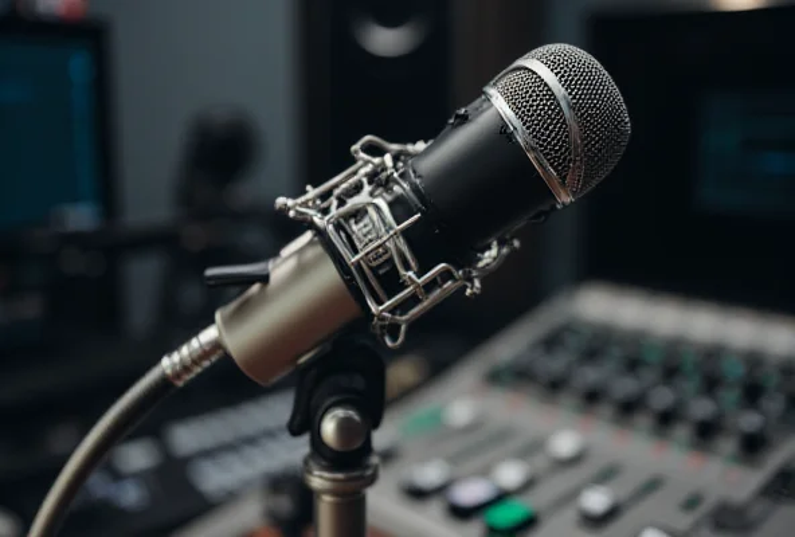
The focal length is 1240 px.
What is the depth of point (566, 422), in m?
0.708
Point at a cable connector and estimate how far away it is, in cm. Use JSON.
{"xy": [192, 356], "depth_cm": 47.8}
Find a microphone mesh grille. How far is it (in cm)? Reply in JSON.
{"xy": [586, 108], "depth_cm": 43.2}
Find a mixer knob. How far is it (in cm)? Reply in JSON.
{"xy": [751, 431], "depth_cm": 62.9}
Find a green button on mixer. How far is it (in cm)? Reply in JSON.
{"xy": [509, 517], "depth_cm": 57.4}
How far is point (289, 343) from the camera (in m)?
0.468
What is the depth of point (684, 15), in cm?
83.0
